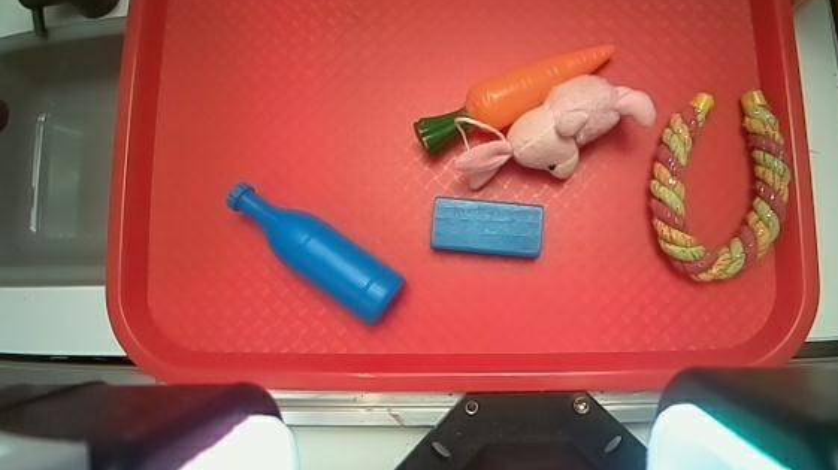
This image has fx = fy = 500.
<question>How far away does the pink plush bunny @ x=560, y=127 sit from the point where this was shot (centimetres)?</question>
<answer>~29.1 cm</answer>
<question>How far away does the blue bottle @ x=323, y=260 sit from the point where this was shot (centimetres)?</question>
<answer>~29.7 cm</answer>
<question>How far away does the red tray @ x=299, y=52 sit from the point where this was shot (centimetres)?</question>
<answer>~33.2 cm</answer>
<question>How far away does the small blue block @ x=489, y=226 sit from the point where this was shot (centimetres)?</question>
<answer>~30.8 cm</answer>
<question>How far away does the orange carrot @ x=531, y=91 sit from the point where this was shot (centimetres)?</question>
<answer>~30.4 cm</answer>
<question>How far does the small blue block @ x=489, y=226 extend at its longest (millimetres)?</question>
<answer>~70 mm</answer>
